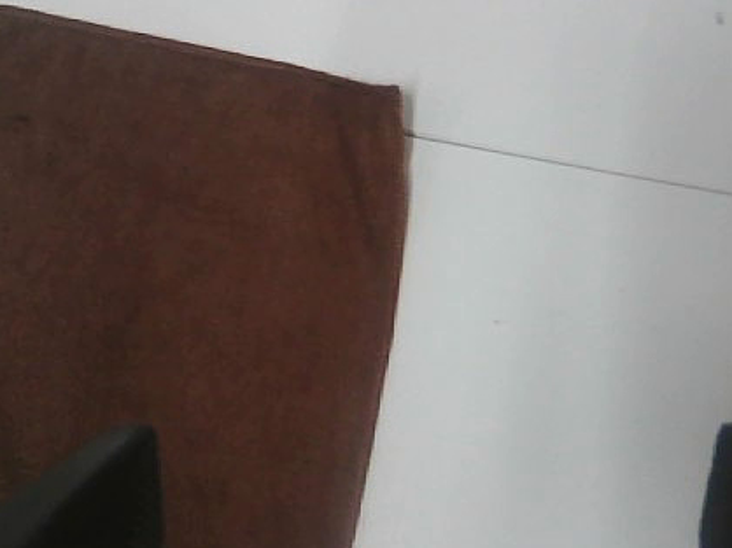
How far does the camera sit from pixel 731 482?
4.31 inches

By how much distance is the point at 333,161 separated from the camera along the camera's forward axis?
41.8 centimetres

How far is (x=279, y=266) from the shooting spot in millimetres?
407

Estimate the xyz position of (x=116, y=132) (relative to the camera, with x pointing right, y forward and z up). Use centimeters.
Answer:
(-11.7, 42.6, 6.7)

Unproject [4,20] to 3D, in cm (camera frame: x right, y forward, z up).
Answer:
(-17.5, 44.4, 12.4)

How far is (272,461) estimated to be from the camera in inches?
15.24

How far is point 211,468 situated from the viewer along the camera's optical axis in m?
0.388

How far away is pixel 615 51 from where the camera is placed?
1.380 feet

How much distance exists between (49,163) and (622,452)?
29.4 centimetres

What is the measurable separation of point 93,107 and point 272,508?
0.206 metres

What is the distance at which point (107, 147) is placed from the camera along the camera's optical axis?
424mm

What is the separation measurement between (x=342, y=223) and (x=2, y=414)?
0.169 meters

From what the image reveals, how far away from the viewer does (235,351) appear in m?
0.399

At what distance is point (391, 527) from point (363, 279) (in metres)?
0.110

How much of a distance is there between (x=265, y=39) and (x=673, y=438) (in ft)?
0.880

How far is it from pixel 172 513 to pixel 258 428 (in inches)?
1.96

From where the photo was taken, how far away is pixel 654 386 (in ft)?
1.268

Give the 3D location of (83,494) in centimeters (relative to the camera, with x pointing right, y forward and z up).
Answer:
(-3.0, 9.8, -2.4)
